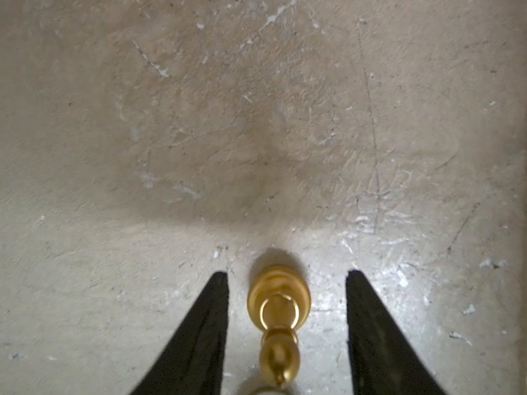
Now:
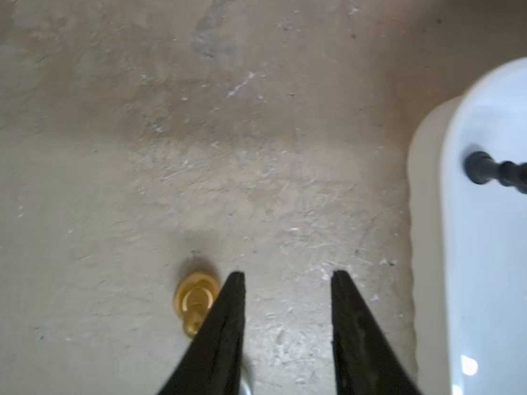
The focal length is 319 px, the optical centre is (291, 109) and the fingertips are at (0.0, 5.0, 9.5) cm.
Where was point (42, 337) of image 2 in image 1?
[16, 355]
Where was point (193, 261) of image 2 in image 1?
[219, 260]
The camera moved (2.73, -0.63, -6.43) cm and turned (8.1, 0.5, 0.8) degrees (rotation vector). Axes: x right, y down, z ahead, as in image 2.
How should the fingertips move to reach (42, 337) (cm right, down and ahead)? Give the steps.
Match in image 1: (16, 355)
Lens distortion: small
With the camera's turn undone = (16, 355) rotated by (-8.1, -0.5, -0.8) degrees = (-23, 444)
Disparity in y = 444 - 337 = 107 px
Pixels from centre = 444 - 109 = 335 px
Depth = (focal length * move down - pixels from centre * move ahead) / disparity = (319 * (-0.63) - 335 * (-6.43)) / 107 = (-200.97 - (-2154.05)) / 107 = 1953.08 / 107 = 18.3 cm
Right of the camera ≈ -14.3 cm
Down from the camera ≈ 12.3 cm
Offset = (right, down, depth) - fingertips = (-14.3, 12.3, 18.3) - (0.0, 5.0, 9.5) = (-14.3, 7.3, 8.8) cm
Would the fingertips close on that exact spot? no
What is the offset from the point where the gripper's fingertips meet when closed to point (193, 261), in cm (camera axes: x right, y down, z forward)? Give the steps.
Match in image 1: (219, 260)
Lens distortion: small
With the camera's turn undone = (219, 260) rotated by (-8.1, -0.5, -0.8) degrees = (213, 321)
Disparity in y = 321 - 261 = 60 px
Pixels from centre = 321 - 109 = 212 px
Depth = (focal length * move down - pixels from centre * move ahead) / disparity = (319 * (-0.63) - 212 * (-6.43)) / 60 = (-200.97 - (-1363.16)) / 60 = 1162.19 / 60 = 19.4 cm
Right of the camera ≈ -5.9 cm
Down from the camera ≈ 8.6 cm
Offset = (right, down, depth) - fingertips = (-5.9, 8.6, 19.4) - (0.0, 5.0, 9.5) = (-5.9, 3.6, 9.9) cm
Would the fingertips close on that exact spot? no
